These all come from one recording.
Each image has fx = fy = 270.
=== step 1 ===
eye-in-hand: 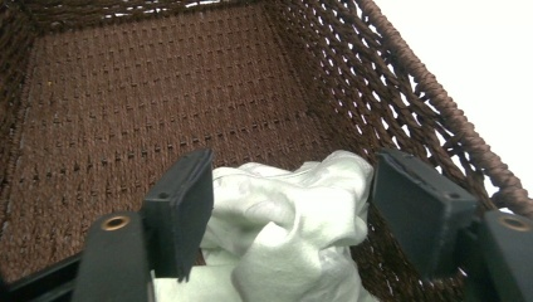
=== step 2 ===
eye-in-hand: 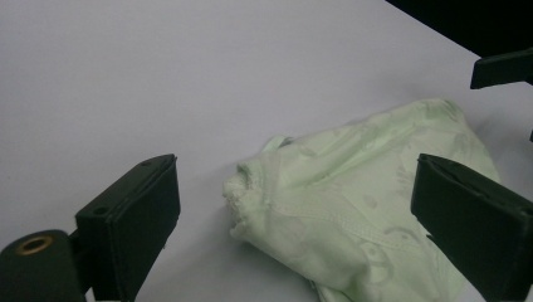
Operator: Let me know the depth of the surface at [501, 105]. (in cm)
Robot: 33 cm
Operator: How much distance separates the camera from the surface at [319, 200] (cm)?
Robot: 14 cm
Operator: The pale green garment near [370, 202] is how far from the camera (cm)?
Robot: 16 cm
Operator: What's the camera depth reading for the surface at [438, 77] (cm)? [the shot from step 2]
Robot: 33 cm
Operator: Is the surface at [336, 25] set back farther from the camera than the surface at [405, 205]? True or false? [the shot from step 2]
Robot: true
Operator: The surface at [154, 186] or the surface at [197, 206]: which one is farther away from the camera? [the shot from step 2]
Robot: the surface at [197, 206]
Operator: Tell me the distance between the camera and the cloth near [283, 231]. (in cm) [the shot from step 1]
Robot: 10 cm
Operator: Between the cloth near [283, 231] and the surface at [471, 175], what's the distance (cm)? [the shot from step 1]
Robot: 8 cm
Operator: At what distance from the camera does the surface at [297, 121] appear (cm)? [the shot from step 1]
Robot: 25 cm
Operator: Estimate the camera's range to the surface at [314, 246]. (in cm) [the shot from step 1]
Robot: 10 cm
